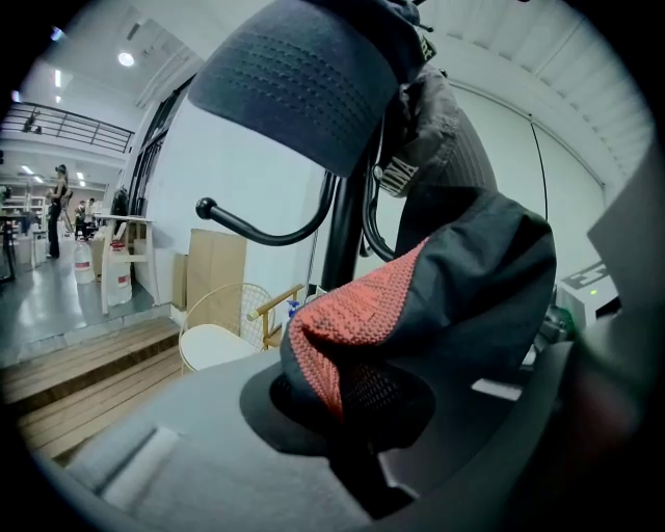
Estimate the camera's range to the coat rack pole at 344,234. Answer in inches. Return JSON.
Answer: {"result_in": 5.3}
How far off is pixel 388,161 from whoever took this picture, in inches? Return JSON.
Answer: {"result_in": 5.1}
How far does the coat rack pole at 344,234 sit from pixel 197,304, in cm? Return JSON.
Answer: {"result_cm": 141.4}
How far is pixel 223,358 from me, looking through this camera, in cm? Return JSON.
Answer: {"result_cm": 56.9}
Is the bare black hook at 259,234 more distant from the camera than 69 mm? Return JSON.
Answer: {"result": true}
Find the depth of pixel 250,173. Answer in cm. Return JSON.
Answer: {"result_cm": 87.0}
